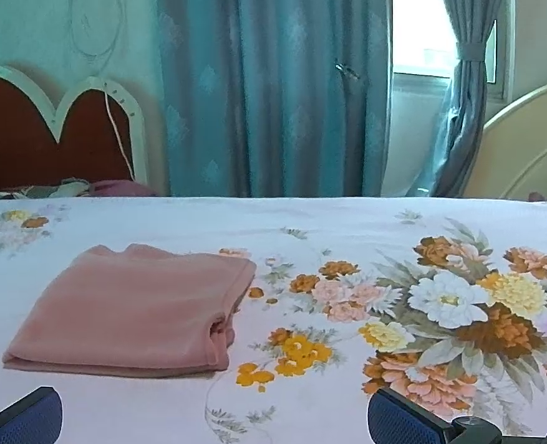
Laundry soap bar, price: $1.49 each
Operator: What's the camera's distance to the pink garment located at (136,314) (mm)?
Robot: Roughly 522 millimeters from the viewpoint.
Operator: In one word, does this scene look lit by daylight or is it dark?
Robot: Daylight
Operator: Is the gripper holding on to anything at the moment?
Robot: No, the gripper is open and isn't holding anything.
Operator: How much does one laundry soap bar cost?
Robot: One laundry soap bar costs $1.49.
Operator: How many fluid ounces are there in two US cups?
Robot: There are 16 US fluid ounces in two US cups.
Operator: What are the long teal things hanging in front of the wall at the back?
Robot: Curtains
